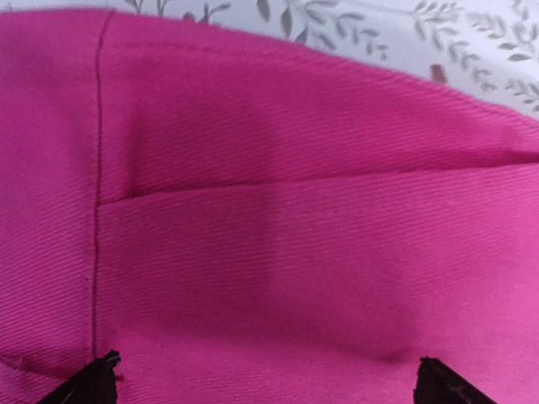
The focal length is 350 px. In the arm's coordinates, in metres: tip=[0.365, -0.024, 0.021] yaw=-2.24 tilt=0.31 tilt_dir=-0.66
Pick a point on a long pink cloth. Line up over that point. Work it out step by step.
Long pink cloth: at (278, 221)
Spot straight below the gripper: (266, 362)
Gap right in the picture: about 0.003 m
Gap up in the picture: about 0.044 m
Picture right, in the arm's axes = (cos(yaw), sin(yaw)) = (cos(-2.24), sin(-2.24)) = (-0.620, -0.784)
Picture up, in the arm's axes = (-sin(yaw), cos(yaw)) = (0.784, -0.620)
Move = gap right * picture right + gap up * picture up = 0.003 * (-0.620, -0.784) + 0.044 * (0.784, -0.620) = (0.033, -0.030) m
Goal = tip + move = (0.365, -0.024) + (0.033, -0.030) = (0.398, -0.054) m
Distance to move = sqrt(0.033^2 + (-0.030)^2) = 0.045 m
Lined up before the move (within 0.02 m)? 0.045 >= 0.02, so no
